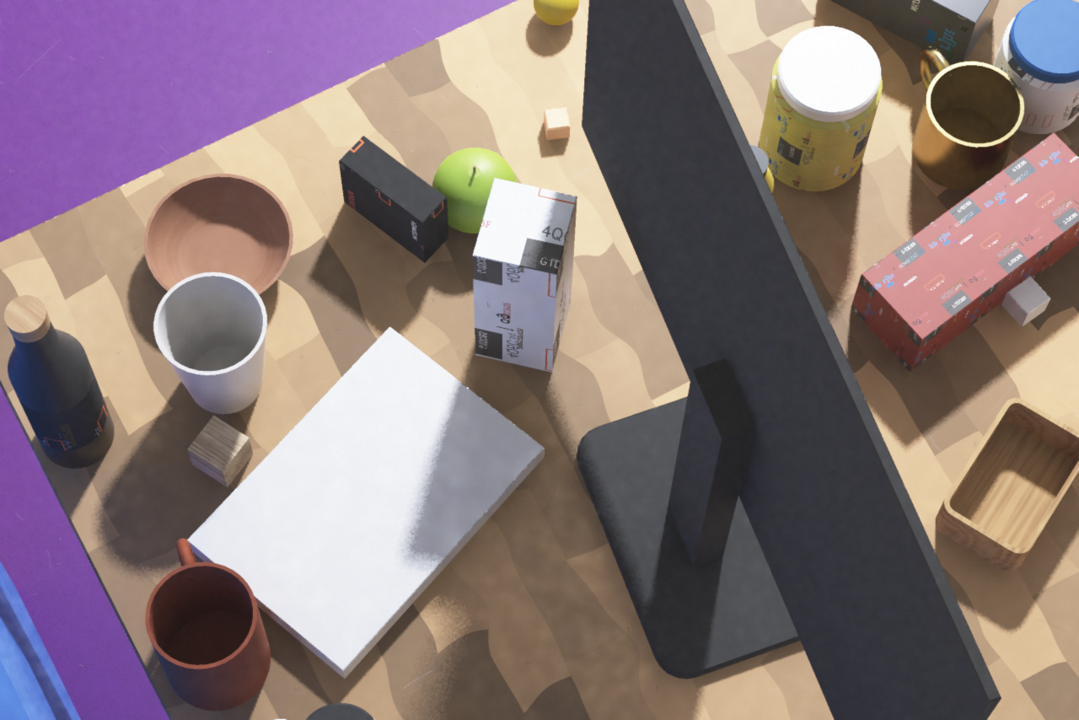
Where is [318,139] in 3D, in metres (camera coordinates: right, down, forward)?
(-0.189, -0.188, 2.063)

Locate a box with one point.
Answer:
[394, 199]

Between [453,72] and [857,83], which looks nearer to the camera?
[857,83]

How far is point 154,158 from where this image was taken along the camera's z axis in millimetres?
2900

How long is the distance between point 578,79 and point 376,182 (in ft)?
0.757

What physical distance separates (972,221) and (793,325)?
20.87 inches

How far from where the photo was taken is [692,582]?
6.226 feet

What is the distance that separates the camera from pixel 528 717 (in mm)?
1862

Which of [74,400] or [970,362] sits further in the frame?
[970,362]

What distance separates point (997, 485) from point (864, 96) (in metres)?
0.329

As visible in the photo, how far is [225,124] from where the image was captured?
2.919 meters

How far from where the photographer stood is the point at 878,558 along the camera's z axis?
1465 millimetres

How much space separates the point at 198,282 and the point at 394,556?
26.3cm

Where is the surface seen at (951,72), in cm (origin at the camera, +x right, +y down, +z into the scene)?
(34.3, -23.9, 201.8)

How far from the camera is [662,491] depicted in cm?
192.8

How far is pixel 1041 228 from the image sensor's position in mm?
1965

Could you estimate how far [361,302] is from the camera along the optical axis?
2.002 m

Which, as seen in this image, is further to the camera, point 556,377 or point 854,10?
point 854,10
